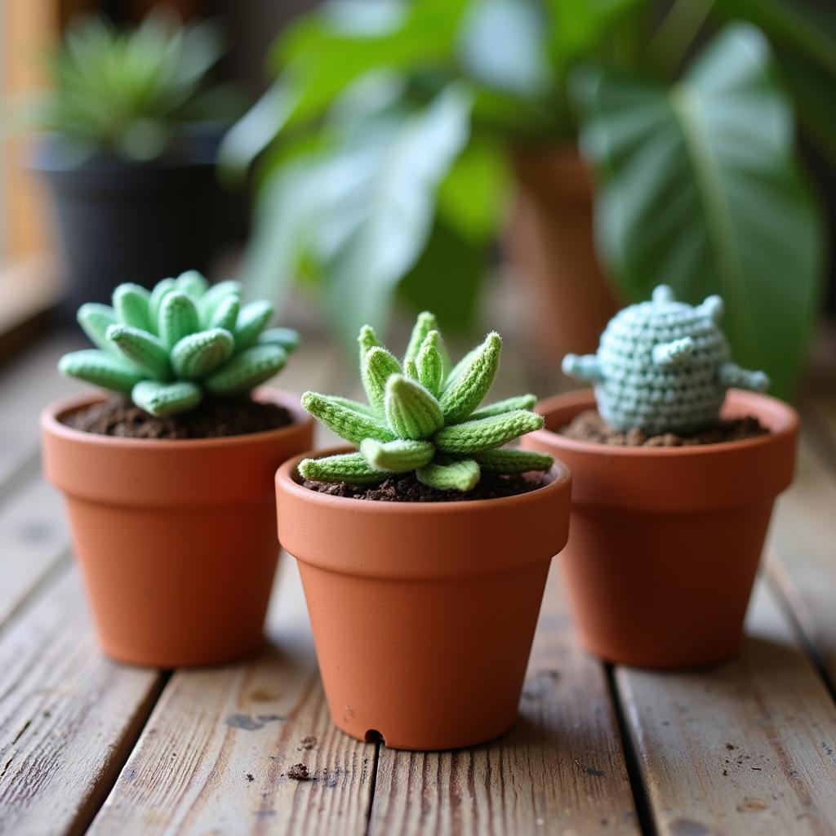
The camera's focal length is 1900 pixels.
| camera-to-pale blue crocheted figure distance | 25.7 inches |
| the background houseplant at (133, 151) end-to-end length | 6.9 inches |
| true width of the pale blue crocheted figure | 2.7 inches |
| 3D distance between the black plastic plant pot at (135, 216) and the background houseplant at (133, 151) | 1.7 inches |
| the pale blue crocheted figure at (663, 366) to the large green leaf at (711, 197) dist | 9.6 inches |
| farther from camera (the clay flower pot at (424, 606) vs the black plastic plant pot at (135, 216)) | The black plastic plant pot |
